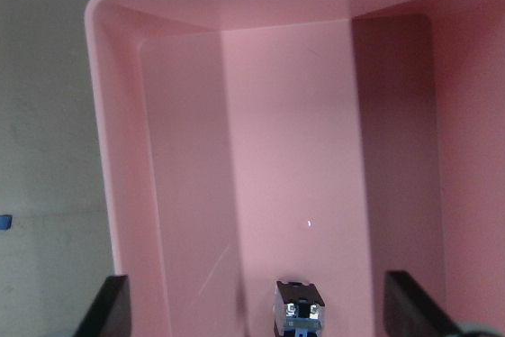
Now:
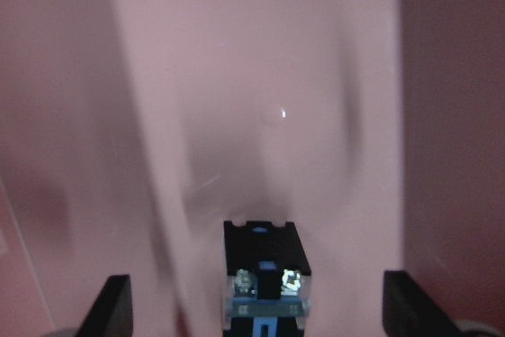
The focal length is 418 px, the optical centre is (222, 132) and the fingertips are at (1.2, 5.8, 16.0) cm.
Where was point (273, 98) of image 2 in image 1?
[304, 215]
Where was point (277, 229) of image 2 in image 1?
[305, 286]
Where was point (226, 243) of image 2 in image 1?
[280, 291]
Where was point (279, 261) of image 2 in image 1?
[309, 298]
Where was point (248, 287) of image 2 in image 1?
[293, 312]
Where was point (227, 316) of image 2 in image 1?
[282, 328]
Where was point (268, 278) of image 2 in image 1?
[303, 307]
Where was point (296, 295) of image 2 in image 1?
[317, 318]
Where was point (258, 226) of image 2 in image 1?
[295, 285]
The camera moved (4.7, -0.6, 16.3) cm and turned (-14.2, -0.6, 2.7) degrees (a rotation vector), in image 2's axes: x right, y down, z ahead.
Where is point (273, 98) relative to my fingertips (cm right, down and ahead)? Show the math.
In image 1: (304, 215)
Lens distortion: small
Corrected for the turn = (304, 215) rotated by (14.2, 0.6, -2.7) degrees = (308, 106)
Parallax in x = 308 - 273 = 35 px
Pixels from centre = 308 - 222 = 86 px
Depth = (focal length · move right - pixels from centre · move ahead) / parallax = (418 · 4.7 - 86 · 16.3) / 35 = (1964.6 - 1401.8) / 35 = 562.8 / 35 = 16.1 cm
Right of the camera = (x - centre x) · depth / focal length = (273 - 222) · 16.1 / 418 = 2.0 cm
Down from the camera = (y - centre y) · depth / focal length = (98 - 132) · 16.1 / 418 = -1.3 cm
From the fingertips = (right, down, depth) - fingertips = (2.0, -1.3, 16.1) - (1.2, 5.8, 16.0) = (0.8, -7.1, 0.1) cm
Between the fingers? no
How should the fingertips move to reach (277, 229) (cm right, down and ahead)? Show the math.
In image 1: (305, 286)
Lens distortion: small
Corrected for the turn = (305, 286) rotated by (14.2, 0.6, -2.7) degrees = (309, 172)
Parallax in y = 172 - 229 = -57 px
Pixels from centre = 172 - 132 = 40 px
Depth = (focal length · move down - pixels from centre · move ahead) / parallax = (418 · (-0.6) - 40 · 16.3) / (-57) = (-250.8 - 652) / (-57) = -902.8 / (-57) = 15.8 cm
Right of the camera = (x - centre x) · depth / focal length = (277 - 222) · 15.8 / 418 = 2.1 cm
Down from the camera = (y - centre y) · depth / focal length = (229 - 132) · 15.8 / 418 = 3.7 cm
From the fingertips = (right, down, depth) - fingertips = (2.1, 3.7, 15.8) - (1.2, 5.8, 16.0) = (0.9, -2.1, -0.2) cm
Between the fingers? no
